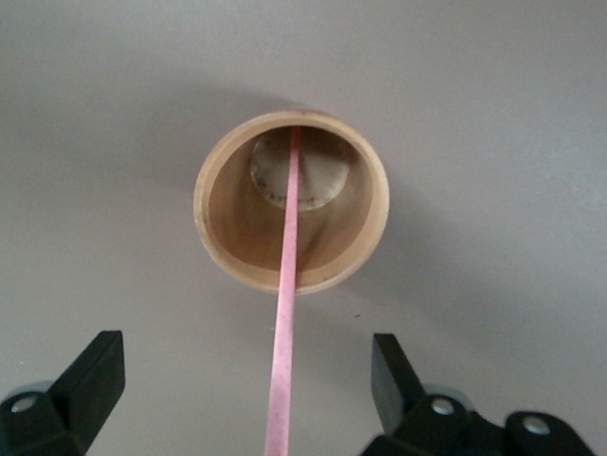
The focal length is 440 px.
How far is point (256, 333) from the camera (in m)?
0.339
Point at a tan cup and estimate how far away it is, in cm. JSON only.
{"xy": [237, 248], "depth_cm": 20.8}
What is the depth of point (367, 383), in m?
0.342
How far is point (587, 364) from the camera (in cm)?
32.7
